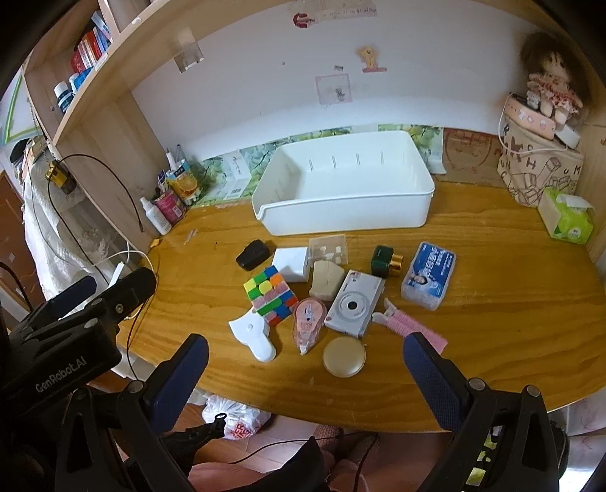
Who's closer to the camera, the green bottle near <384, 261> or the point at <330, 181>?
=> Looks like the green bottle near <384, 261>.
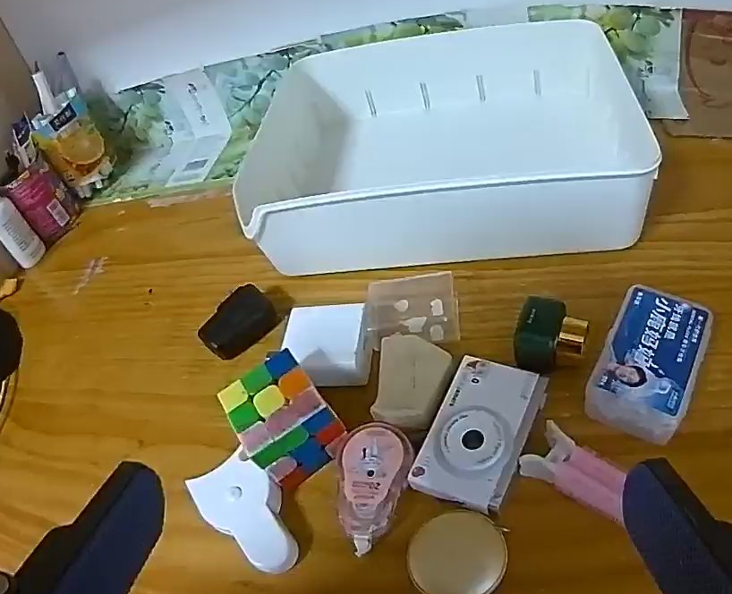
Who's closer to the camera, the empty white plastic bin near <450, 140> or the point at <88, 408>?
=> Looks like the point at <88, 408>.
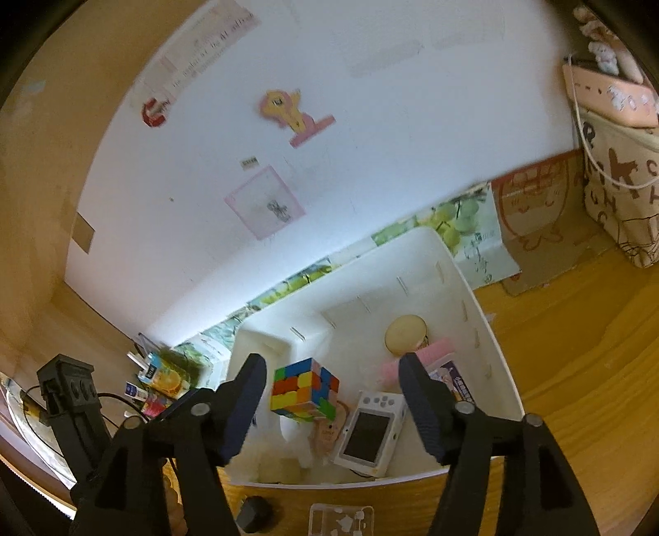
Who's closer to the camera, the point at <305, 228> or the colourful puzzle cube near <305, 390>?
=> Looks like the colourful puzzle cube near <305, 390>.
